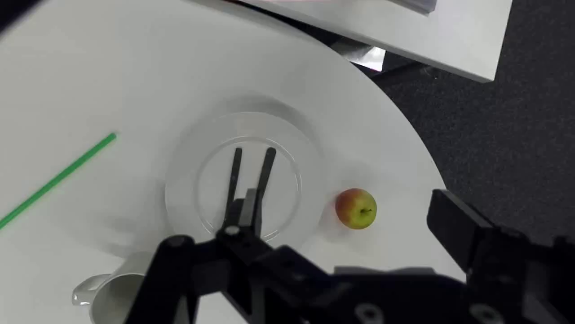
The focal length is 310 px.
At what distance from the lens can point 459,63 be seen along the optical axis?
584mm

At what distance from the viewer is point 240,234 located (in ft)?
0.38

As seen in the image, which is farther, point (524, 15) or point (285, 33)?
point (524, 15)

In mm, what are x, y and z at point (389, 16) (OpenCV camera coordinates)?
(187, -254, 539)

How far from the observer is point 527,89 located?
1.60m

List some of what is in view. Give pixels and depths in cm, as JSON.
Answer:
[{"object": "red-green apple", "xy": [356, 209], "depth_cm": 49.9}, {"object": "cup", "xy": [116, 298], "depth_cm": 41.3}]

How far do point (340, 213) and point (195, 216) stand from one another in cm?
23.9

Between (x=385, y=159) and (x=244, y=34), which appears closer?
(x=244, y=34)

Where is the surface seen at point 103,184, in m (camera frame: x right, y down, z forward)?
(-0.263, 0.034, 0.451)

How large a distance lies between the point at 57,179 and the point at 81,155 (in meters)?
0.05

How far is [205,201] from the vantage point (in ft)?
1.58

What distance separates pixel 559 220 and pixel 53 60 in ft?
7.72

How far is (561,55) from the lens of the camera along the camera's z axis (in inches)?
64.53

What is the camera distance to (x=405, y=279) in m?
0.08

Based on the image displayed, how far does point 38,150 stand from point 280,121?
0.34 metres

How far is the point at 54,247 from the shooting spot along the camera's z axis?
1.449 ft

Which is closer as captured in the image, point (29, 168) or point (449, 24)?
point (29, 168)

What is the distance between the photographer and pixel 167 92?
46.2cm
